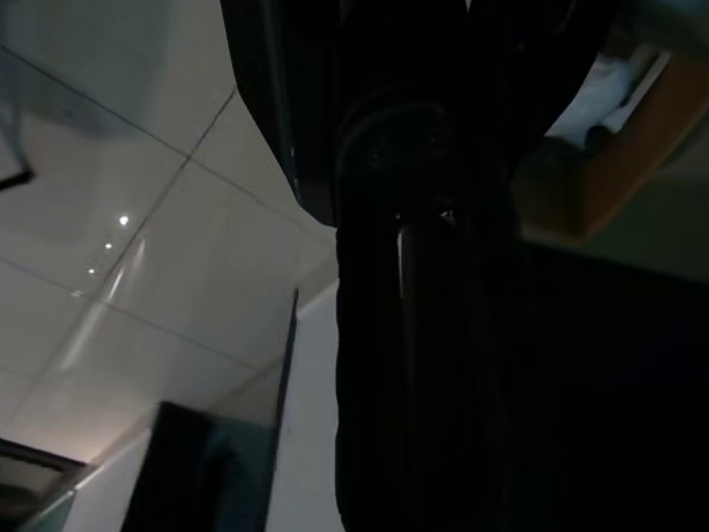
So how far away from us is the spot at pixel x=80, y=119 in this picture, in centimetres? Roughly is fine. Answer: 89 cm
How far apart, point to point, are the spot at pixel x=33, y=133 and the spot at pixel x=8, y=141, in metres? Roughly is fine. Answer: 0.05 m
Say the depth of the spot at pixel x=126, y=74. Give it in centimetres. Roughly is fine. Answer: 84 cm
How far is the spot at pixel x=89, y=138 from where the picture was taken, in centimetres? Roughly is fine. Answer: 92 cm
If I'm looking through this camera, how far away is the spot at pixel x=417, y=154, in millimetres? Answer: 70 mm
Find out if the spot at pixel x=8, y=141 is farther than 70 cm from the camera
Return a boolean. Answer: True
